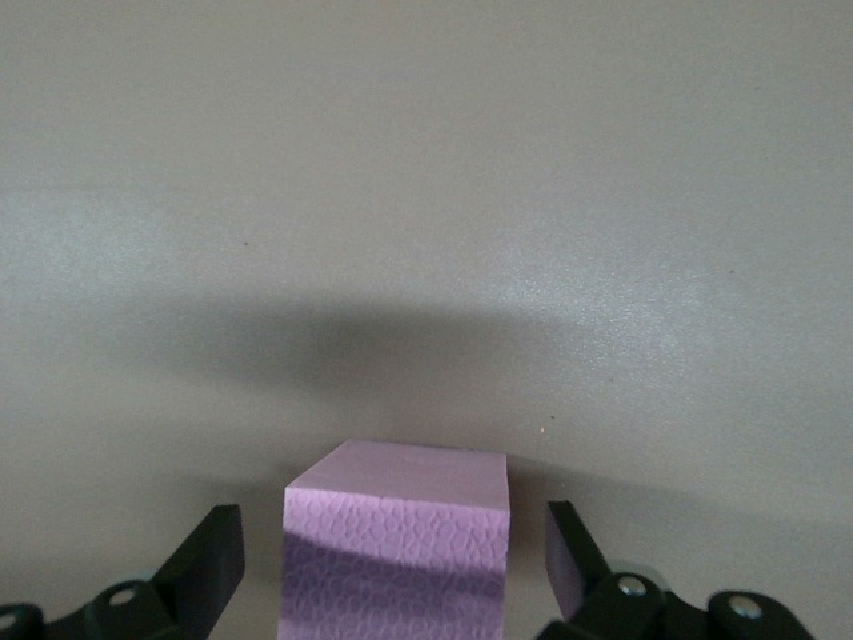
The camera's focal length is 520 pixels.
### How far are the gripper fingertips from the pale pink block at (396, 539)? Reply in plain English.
The distance separating the pale pink block at (396, 539) from the fingertips is 29 mm.

